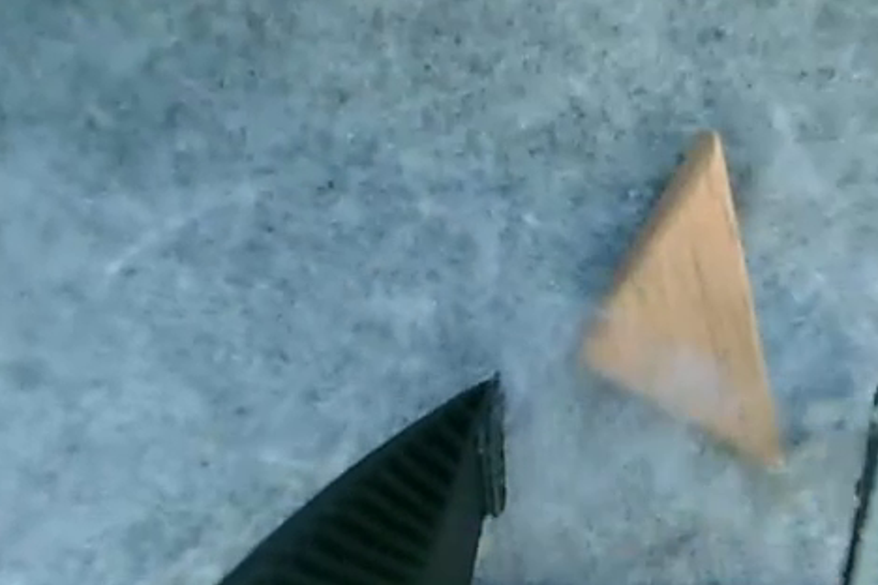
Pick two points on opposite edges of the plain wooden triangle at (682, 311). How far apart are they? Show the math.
Physical size ~ 2.3 cm
Opposite edges: (586, 331), (752, 297)
Size in pixels = sqrt((752 - 586)**2 + (331 - 297)**2) = 169 px
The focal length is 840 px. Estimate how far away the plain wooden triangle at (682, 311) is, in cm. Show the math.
Distance from the camera = focal length * physical size / size in pixels = 840 * 2.3 / 169 = 11.4 cm
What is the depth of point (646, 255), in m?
0.11
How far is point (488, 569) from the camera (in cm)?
12.5
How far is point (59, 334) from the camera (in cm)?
11.4
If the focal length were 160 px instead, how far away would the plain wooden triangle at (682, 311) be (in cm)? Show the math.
Distance from the camera = focal length * physical size / size in pixels = 160 * 2.3 / 169 = 2.2 cm
